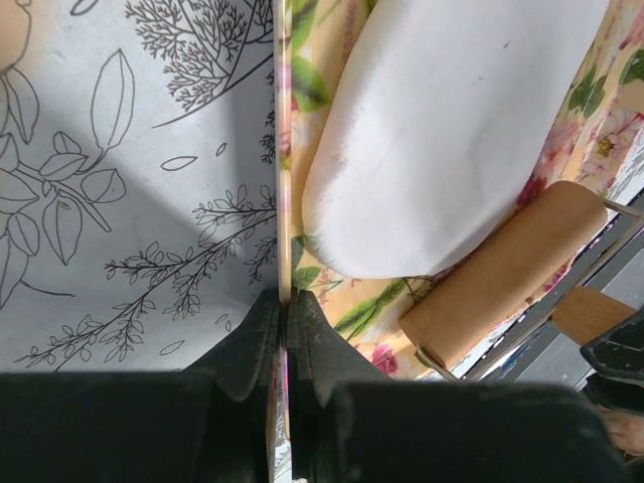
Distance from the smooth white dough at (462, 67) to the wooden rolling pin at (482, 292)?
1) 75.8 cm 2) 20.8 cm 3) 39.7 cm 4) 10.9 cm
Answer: 4
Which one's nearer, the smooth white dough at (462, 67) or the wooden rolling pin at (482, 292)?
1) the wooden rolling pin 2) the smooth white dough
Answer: 2
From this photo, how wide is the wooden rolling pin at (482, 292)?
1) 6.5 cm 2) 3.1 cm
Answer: 2
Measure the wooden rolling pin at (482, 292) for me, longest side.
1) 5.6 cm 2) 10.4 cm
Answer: 2
